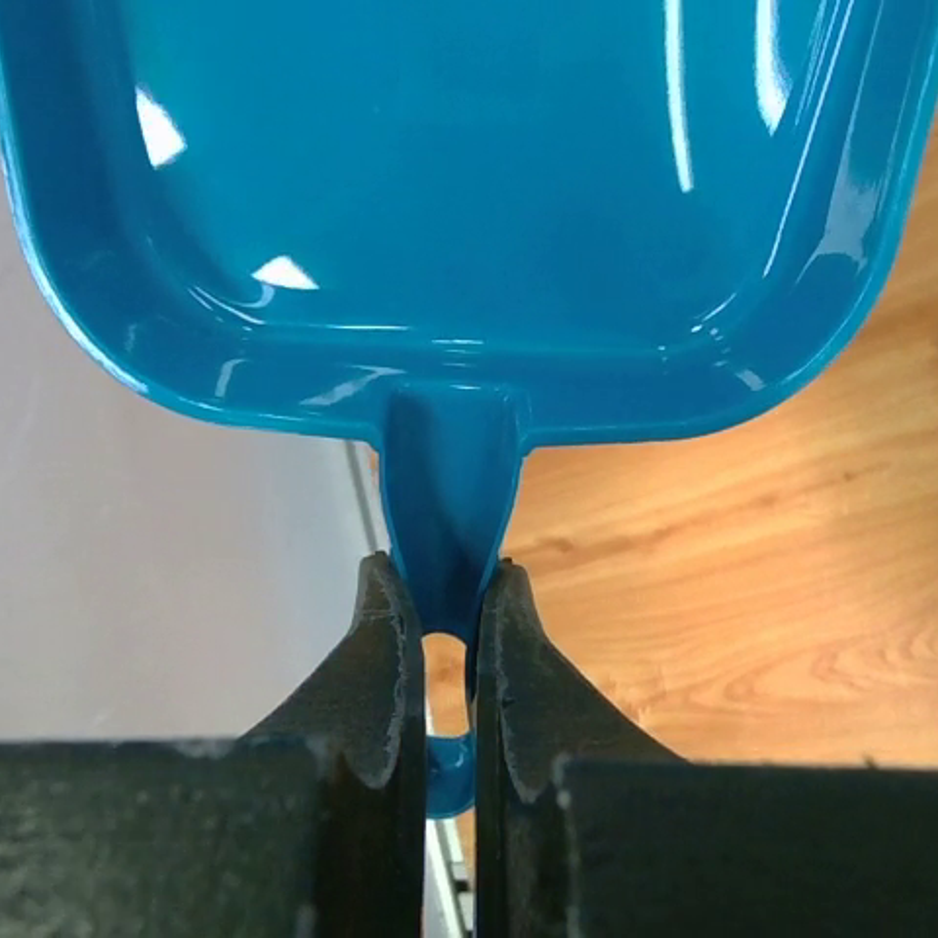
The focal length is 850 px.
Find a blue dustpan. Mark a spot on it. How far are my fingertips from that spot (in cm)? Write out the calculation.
Where the fingertips would meet: pixel (456, 576), depth ≈ 14.9 cm
Blue dustpan: pixel (462, 196), depth ≈ 12.3 cm
Ahead = object depth - fingertip depth = 12.3 - 14.9 = -2.6 cm
Right of the fingertips ≈ 0.1 cm
Down from the fingertips ≈ -5.8 cm
Total distance = sqrt(ahead^2 + right^2 + down^2) = sqrt((-2.6)^2 + 0.1^2 + (-5.8)^2) = 6.4 cm
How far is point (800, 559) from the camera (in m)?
0.398
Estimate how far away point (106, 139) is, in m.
0.117
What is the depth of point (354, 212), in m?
0.124
